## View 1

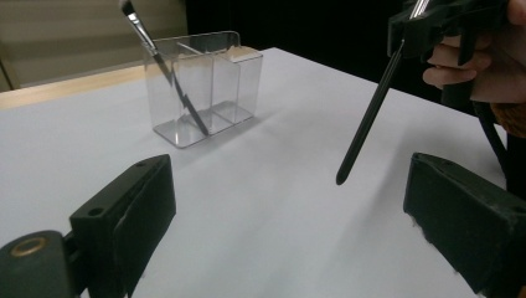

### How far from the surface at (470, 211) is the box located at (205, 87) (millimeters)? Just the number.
252

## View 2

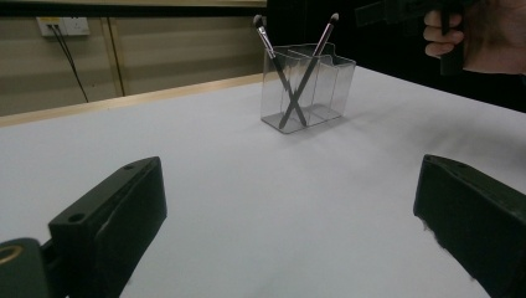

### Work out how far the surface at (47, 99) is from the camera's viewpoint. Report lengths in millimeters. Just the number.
1187

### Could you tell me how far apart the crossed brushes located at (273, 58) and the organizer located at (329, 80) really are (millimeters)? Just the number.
82

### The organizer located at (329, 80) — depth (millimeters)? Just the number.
361

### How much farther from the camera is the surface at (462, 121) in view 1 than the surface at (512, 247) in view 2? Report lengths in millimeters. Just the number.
401

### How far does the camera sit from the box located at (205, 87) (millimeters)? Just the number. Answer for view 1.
279

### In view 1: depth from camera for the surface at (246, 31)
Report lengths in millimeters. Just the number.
1346

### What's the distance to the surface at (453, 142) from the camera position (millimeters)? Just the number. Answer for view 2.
378

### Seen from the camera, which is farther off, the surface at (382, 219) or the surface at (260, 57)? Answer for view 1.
surface at (260, 57)

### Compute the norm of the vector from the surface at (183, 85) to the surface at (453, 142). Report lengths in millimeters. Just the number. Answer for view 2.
1474

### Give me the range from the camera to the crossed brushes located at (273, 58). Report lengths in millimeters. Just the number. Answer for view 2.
338

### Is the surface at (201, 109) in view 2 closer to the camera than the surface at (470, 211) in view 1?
no

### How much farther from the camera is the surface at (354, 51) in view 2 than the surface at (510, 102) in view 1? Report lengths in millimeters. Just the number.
966

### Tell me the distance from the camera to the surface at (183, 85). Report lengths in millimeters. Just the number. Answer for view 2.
1595

